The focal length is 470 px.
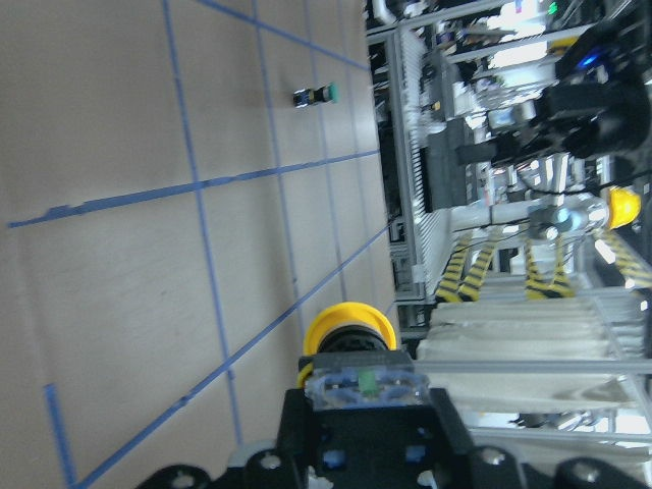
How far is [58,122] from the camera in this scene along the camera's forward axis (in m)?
0.496

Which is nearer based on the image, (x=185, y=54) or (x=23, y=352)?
(x=23, y=352)

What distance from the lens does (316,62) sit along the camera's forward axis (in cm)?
111.2

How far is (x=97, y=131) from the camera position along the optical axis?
537mm

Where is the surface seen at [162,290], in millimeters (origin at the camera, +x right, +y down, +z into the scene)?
(-219, 62, 616)

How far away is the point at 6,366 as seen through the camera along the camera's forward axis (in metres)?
0.437

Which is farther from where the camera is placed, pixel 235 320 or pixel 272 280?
pixel 272 280

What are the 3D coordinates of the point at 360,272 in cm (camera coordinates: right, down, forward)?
(7.9, 7.7, 125.6)

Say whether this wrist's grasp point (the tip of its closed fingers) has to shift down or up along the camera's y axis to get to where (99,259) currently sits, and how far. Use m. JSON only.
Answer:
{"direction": "up", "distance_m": 0.041}

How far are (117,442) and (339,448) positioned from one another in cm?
50.6

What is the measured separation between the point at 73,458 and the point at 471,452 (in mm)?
511

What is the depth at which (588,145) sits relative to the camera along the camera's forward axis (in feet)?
1.565

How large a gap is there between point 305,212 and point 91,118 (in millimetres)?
515

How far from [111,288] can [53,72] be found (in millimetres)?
241

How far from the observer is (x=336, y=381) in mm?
153

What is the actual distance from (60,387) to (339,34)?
3.586 feet

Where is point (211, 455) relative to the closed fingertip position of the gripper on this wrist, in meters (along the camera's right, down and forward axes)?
(-0.183, 0.247, 0.518)

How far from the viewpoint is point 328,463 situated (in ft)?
0.433

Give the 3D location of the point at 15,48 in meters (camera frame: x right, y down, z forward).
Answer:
(-0.311, -0.193, 0.462)

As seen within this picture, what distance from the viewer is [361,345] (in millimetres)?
203

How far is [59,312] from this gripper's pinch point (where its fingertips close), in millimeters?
442

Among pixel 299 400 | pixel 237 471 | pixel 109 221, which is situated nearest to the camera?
pixel 237 471

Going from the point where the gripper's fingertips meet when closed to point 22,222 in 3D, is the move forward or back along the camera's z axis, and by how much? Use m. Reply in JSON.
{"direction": "forward", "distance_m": 0.295}

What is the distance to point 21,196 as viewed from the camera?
1.506ft

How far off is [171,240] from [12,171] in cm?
21.4

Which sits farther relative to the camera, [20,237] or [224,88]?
[224,88]

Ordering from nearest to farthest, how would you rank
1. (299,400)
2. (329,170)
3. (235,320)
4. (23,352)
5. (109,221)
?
(299,400) → (23,352) → (109,221) → (235,320) → (329,170)
